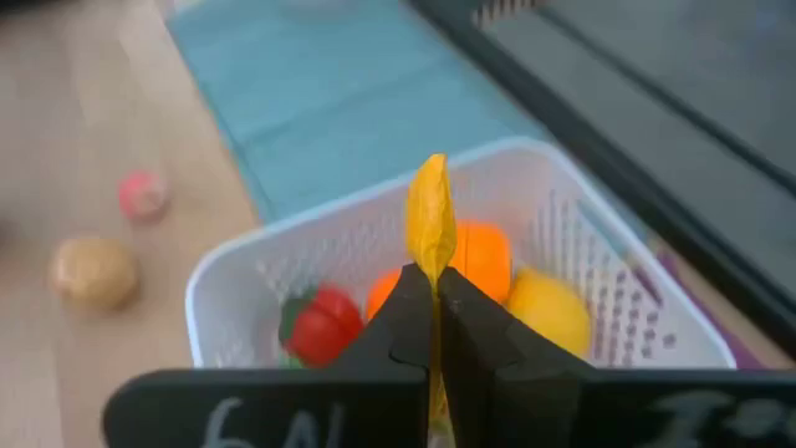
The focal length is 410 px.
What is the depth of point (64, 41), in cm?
41.9
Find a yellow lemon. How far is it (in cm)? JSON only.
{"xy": [545, 304], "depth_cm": 21.8}
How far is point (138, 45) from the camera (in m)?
0.41
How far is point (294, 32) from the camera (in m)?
0.42
